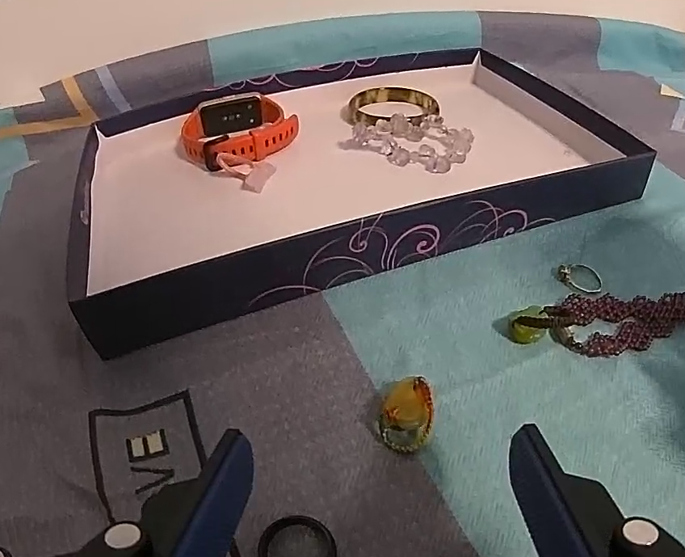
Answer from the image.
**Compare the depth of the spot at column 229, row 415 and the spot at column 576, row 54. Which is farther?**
the spot at column 576, row 54

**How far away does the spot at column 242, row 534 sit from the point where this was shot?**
0.131 m

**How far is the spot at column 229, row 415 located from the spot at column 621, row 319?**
0.161 m

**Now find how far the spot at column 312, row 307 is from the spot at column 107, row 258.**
0.110 m

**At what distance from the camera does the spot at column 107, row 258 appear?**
0.227 m

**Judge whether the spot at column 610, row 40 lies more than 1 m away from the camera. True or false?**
false

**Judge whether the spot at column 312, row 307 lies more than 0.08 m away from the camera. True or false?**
true

